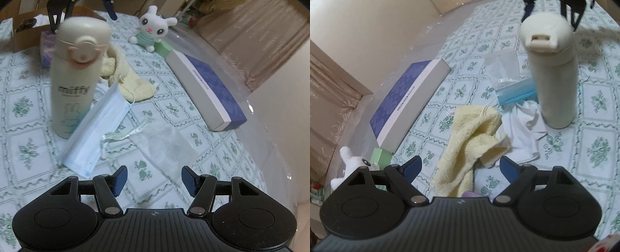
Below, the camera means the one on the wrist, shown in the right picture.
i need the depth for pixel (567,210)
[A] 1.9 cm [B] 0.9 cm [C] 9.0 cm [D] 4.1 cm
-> D
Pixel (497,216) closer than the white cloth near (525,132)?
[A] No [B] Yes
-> B
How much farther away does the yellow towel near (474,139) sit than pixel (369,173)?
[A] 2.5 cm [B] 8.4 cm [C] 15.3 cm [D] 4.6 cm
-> C
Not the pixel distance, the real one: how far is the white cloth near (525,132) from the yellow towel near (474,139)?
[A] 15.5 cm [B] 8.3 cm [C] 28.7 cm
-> B
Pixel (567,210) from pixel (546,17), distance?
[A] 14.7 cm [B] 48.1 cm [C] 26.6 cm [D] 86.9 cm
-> A
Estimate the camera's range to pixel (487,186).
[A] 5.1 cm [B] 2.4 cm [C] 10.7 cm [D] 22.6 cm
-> D
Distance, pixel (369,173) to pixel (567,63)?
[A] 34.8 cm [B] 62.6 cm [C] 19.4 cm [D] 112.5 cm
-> C
